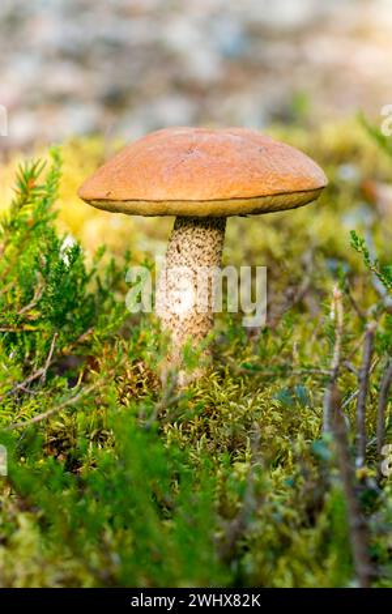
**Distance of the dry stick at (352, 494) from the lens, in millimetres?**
413mm.

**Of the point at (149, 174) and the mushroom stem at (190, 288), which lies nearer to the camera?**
The point at (149, 174).

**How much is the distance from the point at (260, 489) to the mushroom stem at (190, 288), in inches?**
6.2in.

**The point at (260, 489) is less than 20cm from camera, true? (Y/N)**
N.

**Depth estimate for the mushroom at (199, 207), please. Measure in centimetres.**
49.4cm.

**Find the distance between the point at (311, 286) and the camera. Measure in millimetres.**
715mm.

